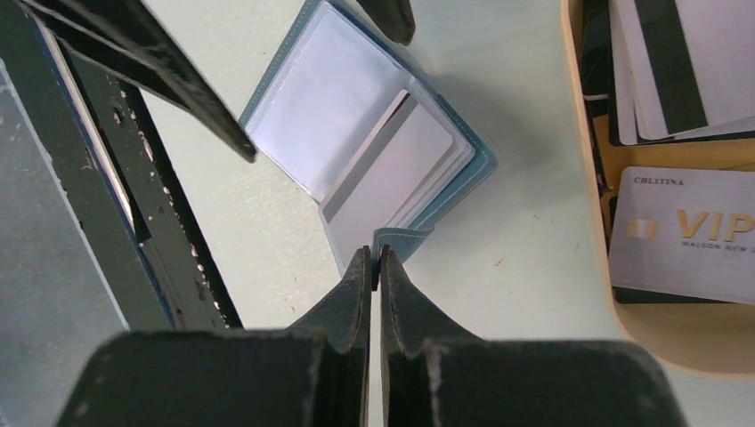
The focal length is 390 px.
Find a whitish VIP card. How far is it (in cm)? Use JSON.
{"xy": [683, 239], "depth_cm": 16.5}
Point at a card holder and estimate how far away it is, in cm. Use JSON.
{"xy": [336, 76], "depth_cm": 22.8}
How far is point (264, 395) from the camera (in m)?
0.030
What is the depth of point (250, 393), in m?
0.030
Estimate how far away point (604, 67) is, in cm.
16.4
